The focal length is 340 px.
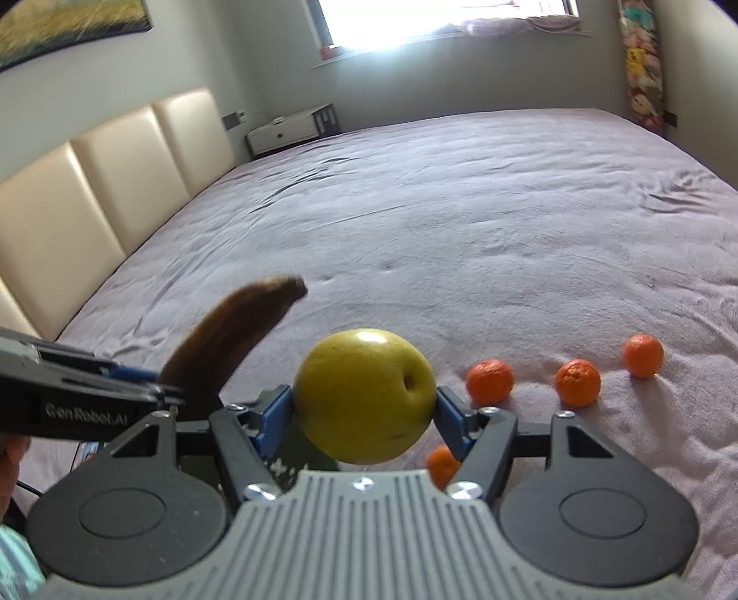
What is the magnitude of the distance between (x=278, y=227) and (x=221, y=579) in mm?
817

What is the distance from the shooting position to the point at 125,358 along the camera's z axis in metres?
0.55

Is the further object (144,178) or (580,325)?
(144,178)

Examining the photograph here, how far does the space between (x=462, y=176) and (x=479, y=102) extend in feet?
5.01

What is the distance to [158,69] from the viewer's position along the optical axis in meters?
1.19

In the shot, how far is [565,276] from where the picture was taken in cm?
40.2

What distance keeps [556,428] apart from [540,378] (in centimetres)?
26.7

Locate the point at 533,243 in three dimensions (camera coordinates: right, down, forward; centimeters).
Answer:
(25.9, -10.3, 47.8)

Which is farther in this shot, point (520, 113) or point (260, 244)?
point (520, 113)

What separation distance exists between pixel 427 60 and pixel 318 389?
2282 mm

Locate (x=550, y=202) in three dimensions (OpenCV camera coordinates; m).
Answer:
(0.348, -0.203, 0.559)

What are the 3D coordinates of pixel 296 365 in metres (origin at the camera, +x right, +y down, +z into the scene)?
(-0.085, 0.069, 0.424)

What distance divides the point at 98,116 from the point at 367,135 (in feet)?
3.91

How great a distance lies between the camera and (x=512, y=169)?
716 millimetres

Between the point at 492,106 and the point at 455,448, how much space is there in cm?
228.9

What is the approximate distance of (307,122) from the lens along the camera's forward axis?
1799 mm

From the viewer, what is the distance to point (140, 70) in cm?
108.2

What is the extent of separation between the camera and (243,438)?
0.261ft

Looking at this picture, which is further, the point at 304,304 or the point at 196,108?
the point at 196,108

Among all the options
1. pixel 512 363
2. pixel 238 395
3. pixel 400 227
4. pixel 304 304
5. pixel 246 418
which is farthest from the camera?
pixel 400 227

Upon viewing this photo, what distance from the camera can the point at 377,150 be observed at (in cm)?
111.4

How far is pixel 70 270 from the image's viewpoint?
0.82 metres

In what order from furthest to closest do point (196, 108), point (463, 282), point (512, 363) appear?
point (196, 108), point (463, 282), point (512, 363)
